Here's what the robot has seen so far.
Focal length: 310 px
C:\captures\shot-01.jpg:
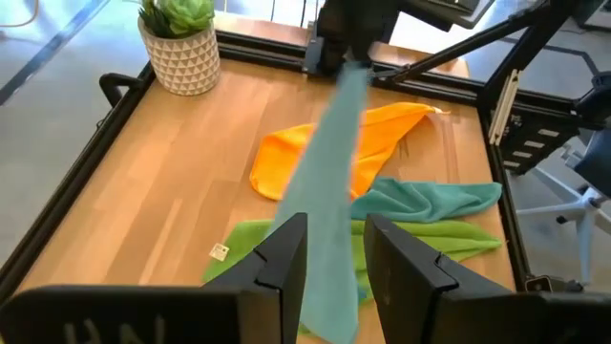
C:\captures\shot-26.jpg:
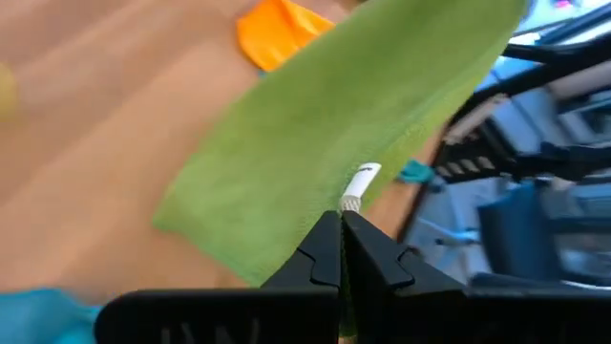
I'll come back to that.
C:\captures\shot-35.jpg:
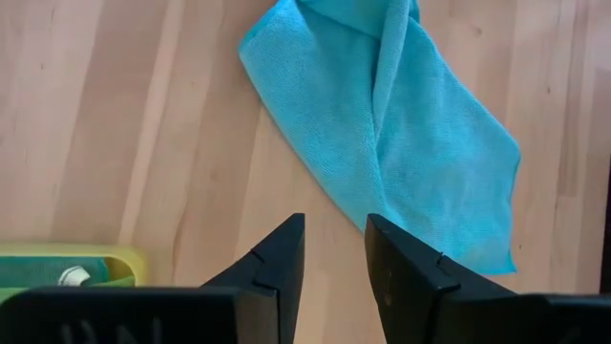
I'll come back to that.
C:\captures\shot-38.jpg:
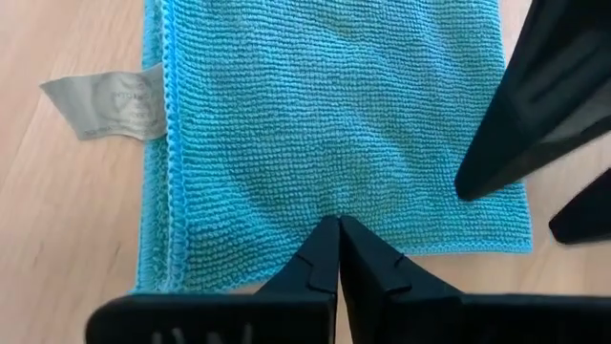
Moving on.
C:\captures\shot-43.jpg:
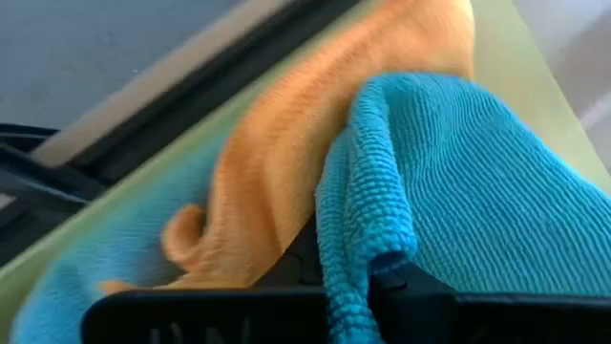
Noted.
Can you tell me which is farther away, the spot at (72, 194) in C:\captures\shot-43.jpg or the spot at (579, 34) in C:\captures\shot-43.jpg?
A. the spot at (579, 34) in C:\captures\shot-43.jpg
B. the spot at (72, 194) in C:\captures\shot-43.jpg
A. the spot at (579, 34) in C:\captures\shot-43.jpg
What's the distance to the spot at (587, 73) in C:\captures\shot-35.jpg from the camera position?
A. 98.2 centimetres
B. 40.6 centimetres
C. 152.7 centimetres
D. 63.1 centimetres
B. 40.6 centimetres
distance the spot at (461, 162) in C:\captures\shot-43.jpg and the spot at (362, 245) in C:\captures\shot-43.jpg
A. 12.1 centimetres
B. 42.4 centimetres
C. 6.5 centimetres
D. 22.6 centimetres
C. 6.5 centimetres
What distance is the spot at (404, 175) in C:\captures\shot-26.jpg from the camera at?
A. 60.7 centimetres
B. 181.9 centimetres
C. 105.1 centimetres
A. 60.7 centimetres
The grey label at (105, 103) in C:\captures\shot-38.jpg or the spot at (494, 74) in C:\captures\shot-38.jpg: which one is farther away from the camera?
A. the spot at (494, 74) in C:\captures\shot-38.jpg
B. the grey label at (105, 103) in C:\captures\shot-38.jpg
A. the spot at (494, 74) in C:\captures\shot-38.jpg
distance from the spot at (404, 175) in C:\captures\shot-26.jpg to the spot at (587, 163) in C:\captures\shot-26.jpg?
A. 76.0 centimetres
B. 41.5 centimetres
B. 41.5 centimetres
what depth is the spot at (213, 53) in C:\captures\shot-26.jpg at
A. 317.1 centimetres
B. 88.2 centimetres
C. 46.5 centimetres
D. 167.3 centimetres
C. 46.5 centimetres
